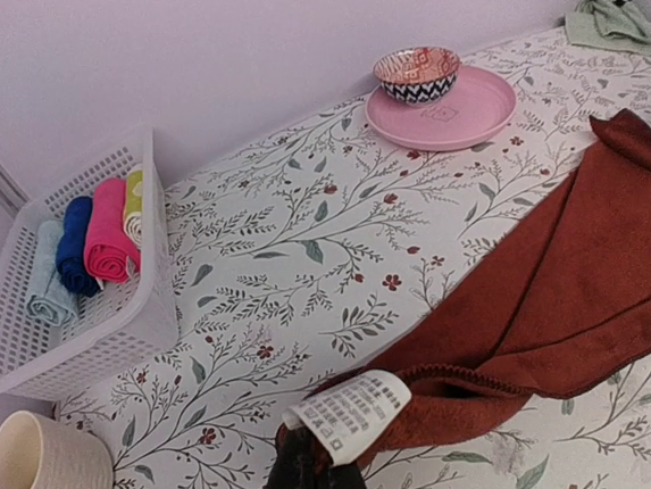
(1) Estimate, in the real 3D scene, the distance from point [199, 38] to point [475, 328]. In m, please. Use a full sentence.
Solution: Measured point to point, point [199, 38] and point [475, 328] are 0.472 meters apart.
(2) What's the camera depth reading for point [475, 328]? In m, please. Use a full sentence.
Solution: The distance from the camera to point [475, 328] is 0.276 meters.
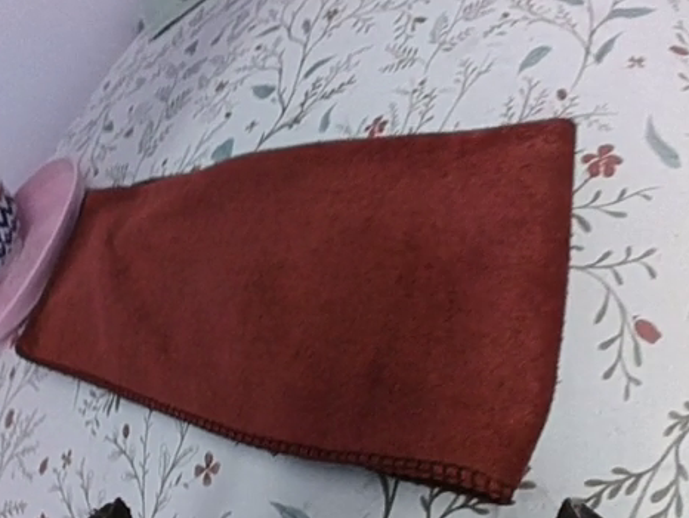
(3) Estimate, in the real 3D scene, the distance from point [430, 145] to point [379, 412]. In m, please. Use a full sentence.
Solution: Measured point to point, point [430, 145] and point [379, 412] are 0.120 meters apart.
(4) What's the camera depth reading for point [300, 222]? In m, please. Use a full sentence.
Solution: The distance from the camera to point [300, 222] is 0.237 meters.
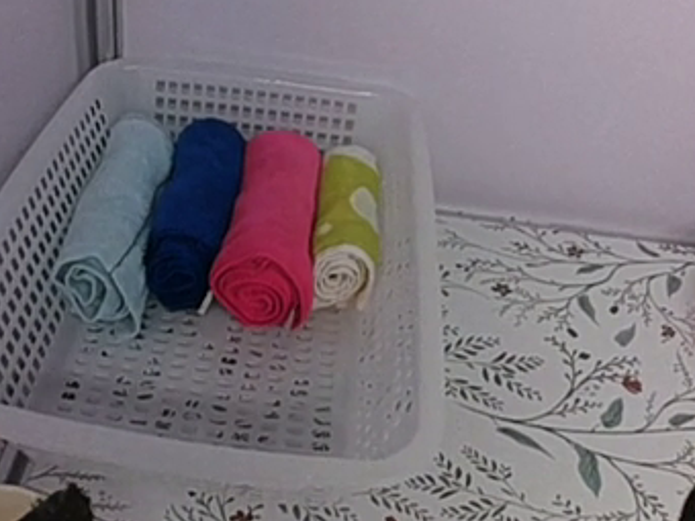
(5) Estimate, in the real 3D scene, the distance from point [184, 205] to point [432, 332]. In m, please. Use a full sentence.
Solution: Measured point to point, point [184, 205] and point [432, 332] are 0.192 meters apart.
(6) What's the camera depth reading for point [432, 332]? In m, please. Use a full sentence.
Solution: The distance from the camera to point [432, 332] is 0.359 meters.
